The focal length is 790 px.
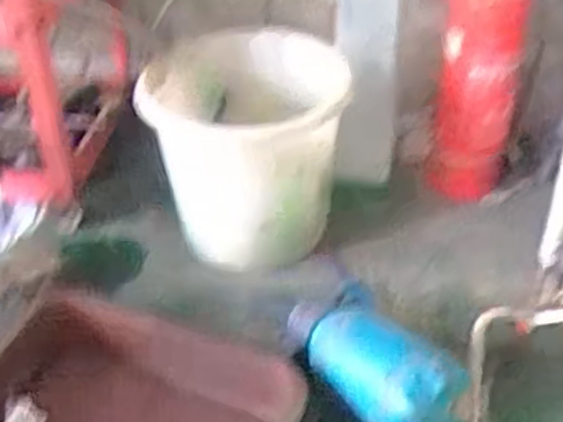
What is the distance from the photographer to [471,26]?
4.331 ft

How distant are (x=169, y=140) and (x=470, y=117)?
0.547m

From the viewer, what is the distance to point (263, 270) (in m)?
1.301

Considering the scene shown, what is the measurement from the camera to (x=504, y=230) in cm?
140.9

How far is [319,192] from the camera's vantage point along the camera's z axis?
1.204 metres

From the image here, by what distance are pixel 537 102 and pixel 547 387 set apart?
549 millimetres

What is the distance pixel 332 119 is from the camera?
1.095 m

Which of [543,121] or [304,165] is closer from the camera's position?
[304,165]

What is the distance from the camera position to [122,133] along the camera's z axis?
4.107ft

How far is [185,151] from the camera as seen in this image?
1.219 meters

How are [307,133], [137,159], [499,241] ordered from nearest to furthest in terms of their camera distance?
[307,133], [137,159], [499,241]

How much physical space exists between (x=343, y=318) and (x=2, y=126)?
2.236 feet

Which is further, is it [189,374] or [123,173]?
[123,173]

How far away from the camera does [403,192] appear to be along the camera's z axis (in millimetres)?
1450

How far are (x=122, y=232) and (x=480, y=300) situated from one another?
1.977ft

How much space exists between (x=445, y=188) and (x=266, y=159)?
0.537 meters

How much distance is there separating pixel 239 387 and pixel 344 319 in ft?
0.605

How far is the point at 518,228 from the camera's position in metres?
1.412

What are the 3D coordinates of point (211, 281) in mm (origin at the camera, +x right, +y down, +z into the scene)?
(-116, 117, 1305)

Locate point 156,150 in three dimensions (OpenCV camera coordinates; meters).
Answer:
(-0.197, -0.096, 1.241)

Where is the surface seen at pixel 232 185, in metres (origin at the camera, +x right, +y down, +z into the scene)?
(-0.077, -0.040, 1.230)

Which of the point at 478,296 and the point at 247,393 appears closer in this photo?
the point at 247,393

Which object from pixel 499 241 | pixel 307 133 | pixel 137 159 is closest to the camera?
pixel 307 133
